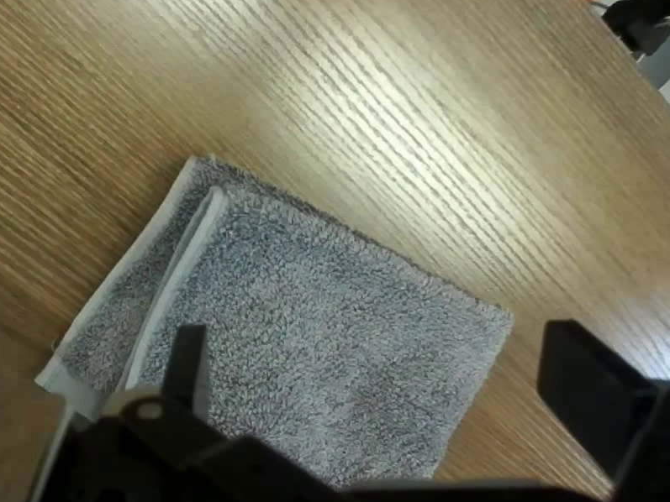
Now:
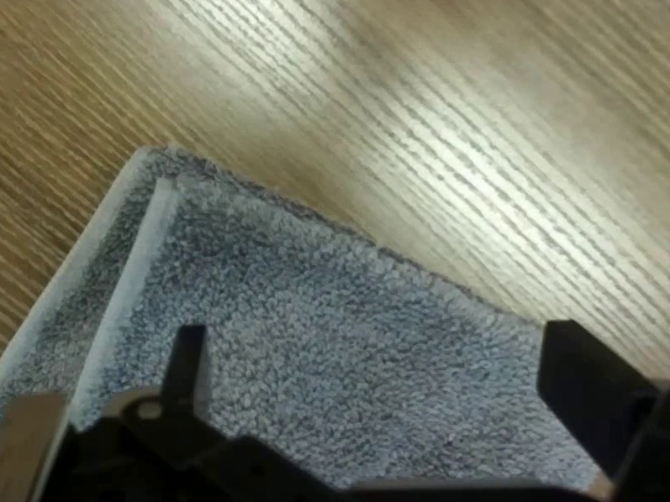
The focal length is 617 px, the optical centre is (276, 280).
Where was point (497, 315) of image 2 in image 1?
[429, 278]
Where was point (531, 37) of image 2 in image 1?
[466, 82]
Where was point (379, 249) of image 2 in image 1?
[353, 232]
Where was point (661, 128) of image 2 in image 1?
[547, 150]
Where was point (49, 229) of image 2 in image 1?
[114, 214]
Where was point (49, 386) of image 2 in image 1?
[117, 330]
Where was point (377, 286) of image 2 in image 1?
[354, 260]
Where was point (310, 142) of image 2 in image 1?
[309, 154]
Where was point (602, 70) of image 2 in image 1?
[512, 108]
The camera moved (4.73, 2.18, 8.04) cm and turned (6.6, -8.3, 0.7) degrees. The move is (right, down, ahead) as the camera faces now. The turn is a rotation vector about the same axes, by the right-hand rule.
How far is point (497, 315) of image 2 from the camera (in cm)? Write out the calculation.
Same point in image 1: (429, 278)
Lens distortion: small
With the camera's turn undone = (429, 278) rotated by (-6.6, 8.3, -0.7) degrees = (530, 349)
Disparity in y = 349 − 315 = 34 px
Pixels from centre = 349 − 280 = 69 px
Depth = (focal length × move down − pixels from centre × move ahead) / disparity = (617 × 2.18 − 69 × 8.04) / 34 = (1345.06 − 554.76) / 34 = 790.3 / 34 = 23.2 cm
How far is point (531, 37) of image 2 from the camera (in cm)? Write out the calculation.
Same point in image 1: (466, 82)
Lens distortion: small
With the camera's turn undone = (466, 82) rotated by (-6.6, 8.3, -0.7) degrees = (559, 146)
Disparity in y = 146 − 37 = 109 px
Pixels from centre = 146 − 280 = -134 px
Depth = (focal length × move down − pixels from centre × move ahead) / disparity = (617 × 2.18 − (-134) × 8.04) / 109 = (1345.06 − (-1077.36)) / 109 = 2422.42 / 109 = 22.2 cm
